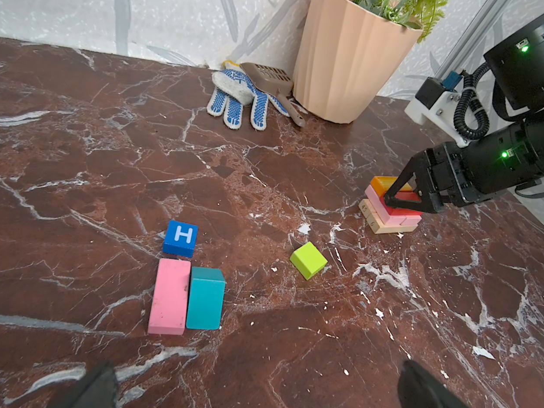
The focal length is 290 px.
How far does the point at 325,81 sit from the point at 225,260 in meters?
0.371

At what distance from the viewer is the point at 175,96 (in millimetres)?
472

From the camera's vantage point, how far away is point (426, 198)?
354mm

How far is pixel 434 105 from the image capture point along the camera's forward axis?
1.178ft

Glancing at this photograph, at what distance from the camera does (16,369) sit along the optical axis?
0.196m

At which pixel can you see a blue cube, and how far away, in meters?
[180, 237], 0.291 meters

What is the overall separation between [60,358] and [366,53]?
0.530m

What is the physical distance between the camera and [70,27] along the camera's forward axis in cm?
47.5

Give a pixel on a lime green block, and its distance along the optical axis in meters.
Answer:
(308, 259), 0.331 meters

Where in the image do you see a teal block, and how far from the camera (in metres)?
(204,298), 0.257 metres

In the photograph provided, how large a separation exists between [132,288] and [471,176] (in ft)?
1.188

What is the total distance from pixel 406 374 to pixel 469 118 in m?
0.349

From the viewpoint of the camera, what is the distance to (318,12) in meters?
0.494

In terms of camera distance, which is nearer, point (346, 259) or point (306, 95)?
point (346, 259)

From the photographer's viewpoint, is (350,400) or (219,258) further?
(219,258)

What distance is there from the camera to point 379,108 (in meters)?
0.724

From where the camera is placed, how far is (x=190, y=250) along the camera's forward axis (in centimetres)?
29.1

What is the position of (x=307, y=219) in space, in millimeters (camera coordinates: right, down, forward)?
(46, 19, 393)

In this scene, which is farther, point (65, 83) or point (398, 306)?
point (65, 83)

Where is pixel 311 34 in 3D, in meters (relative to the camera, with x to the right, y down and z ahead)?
(0.067, -0.276, 0.519)

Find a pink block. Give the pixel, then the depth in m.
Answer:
[169,296], 0.252 m
